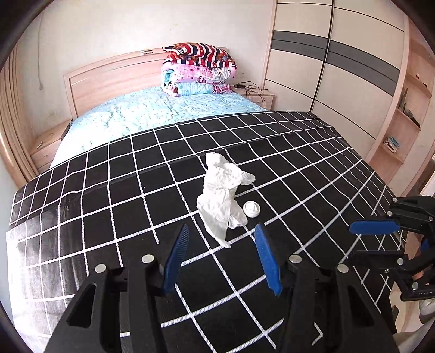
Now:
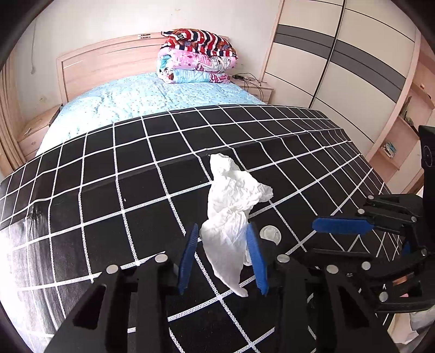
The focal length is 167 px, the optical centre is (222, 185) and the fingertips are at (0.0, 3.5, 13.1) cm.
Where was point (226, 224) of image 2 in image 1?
[215, 196]
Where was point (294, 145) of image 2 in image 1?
[281, 143]
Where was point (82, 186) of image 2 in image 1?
[109, 180]
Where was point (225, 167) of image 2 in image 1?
[216, 161]
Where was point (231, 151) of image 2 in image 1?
[224, 151]
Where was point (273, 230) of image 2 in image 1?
[252, 203]
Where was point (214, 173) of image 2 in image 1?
[208, 165]
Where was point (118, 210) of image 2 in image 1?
[139, 194]
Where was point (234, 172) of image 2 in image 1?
[224, 164]
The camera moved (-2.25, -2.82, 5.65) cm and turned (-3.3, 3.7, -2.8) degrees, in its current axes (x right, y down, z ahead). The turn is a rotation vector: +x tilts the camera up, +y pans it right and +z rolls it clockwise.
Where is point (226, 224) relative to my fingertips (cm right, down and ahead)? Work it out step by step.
Match in image 1: (215, 196)
Lens distortion: small
Corrected for the turn = (215, 196) rotated by (3.3, -3.7, 2.8) degrees = (204, 186)
Disparity in y = 186 − 224 = -38 px
Pixels from centre = 186 − 185 = 1 px
Depth = (focal length × move down − pixels from centre × move ahead) / disparity = (167 × (-2.82) − 1 × 5.65) / (-38) = (-470.94 − 5.65) / (-38) = -476.59 / (-38) = 12.5 cm
Right of the camera = (x − centre x) × depth / focal length = (226 − 222) × 12.5 / 167 = 0.3 cm
Down from the camera = (y − centre y) × depth / focal length = (224 − 185) × 12.5 / 167 = 2.9 cm
Offset = (right, down, depth) − fingertips = (0.3, 2.9, 12.5) − (0.0, 3.5, 13.1) = (0.3, -0.6, -0.6) cm
Would the fingertips close on that exact spot? yes
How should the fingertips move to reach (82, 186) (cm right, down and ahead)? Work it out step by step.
Match in image 1: (109, 180)
Lens distortion: too large to triangulate
Depth ≈ 13.9 cm
Right of the camera ≈ -15.7 cm
Down from the camera ≈ 0.1 cm
Offset = (right, down, depth) − fingertips = (-15.7, 0.1, 13.9) − (0.0, 3.5, 13.1) = (-15.7, -3.4, 0.8) cm
Would the fingertips close on that exact spot? no
